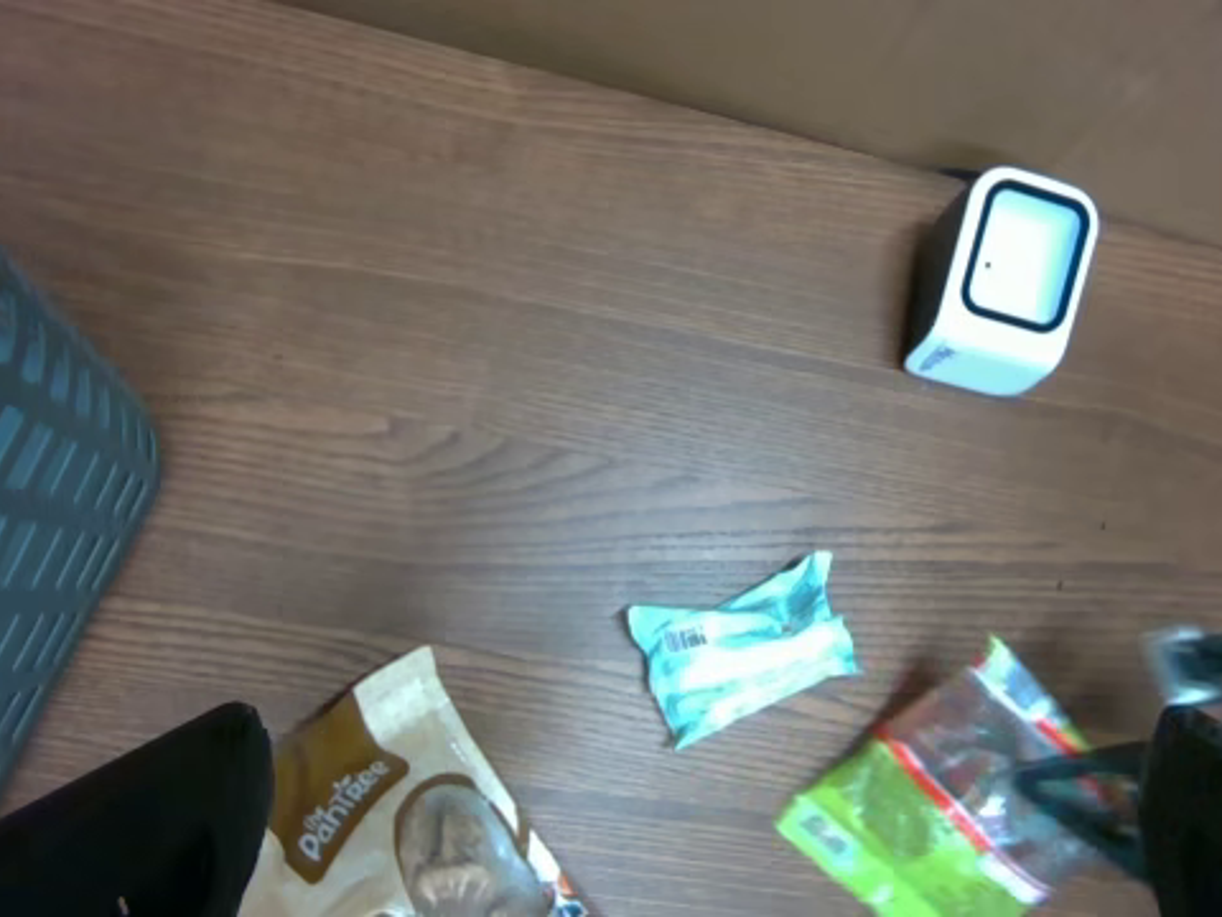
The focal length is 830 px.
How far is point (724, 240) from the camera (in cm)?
55.5
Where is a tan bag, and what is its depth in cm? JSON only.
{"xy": [398, 839], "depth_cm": 40.3}
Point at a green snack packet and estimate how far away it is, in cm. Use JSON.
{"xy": [912, 824], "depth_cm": 48.8}
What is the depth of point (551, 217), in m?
0.533
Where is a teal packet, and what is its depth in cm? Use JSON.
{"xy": [744, 653], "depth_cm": 49.1}
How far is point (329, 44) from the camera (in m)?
0.524
